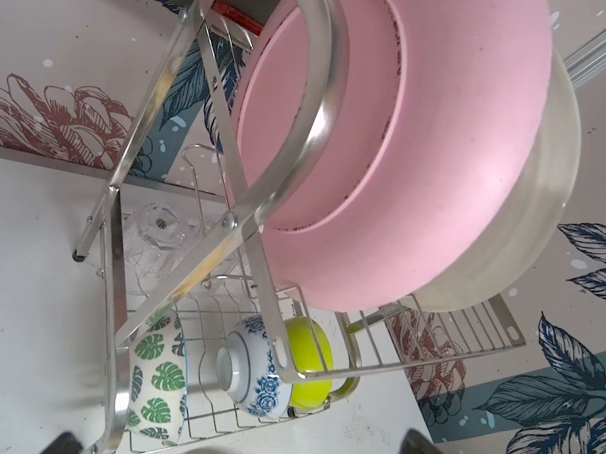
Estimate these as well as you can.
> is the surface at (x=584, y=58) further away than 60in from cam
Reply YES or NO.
NO
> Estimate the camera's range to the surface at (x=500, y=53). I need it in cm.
Approximately 14.3cm.
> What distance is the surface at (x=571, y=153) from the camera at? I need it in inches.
Close to 8.3in.
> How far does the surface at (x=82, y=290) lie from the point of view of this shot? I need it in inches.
Roughly 15.7in.
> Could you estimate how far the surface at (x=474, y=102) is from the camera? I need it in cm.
14.3cm.
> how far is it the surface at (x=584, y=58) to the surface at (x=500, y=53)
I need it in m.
About 0.762m apart.
